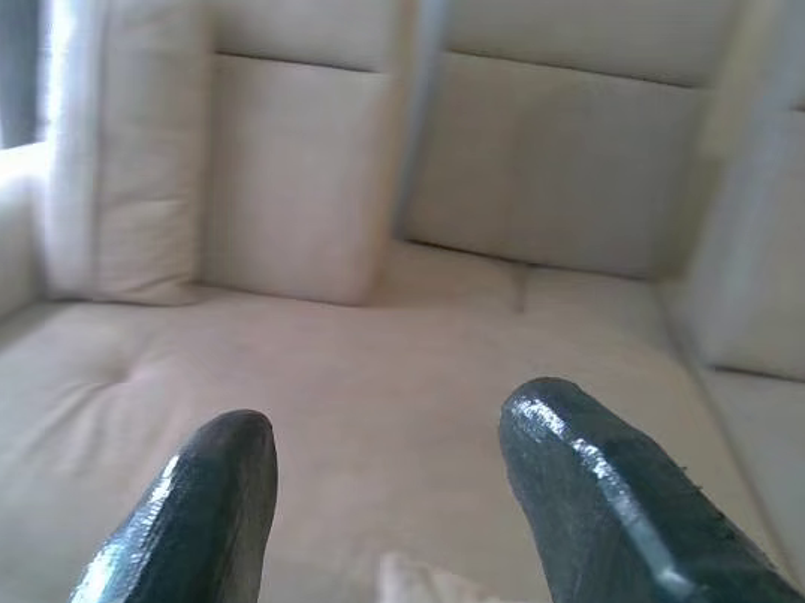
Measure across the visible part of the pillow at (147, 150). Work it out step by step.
True span ≈ 23.8 cm
Endpoints: (48, 144), (203, 154)
Span in pixels = √((203 - 48)² + (154 - 144)²) = 155 px
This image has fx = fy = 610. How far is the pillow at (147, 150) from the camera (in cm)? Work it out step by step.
Depth = focal length · true span / span in pixels = 610 · 23.8 / 155 = 93.7 cm
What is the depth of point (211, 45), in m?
0.94
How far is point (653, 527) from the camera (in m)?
0.06
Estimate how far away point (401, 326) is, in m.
0.97
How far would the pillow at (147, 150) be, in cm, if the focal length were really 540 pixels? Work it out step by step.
Depth = focal length · true span / span in pixels = 540 · 23.8 / 155 = 82.9 cm
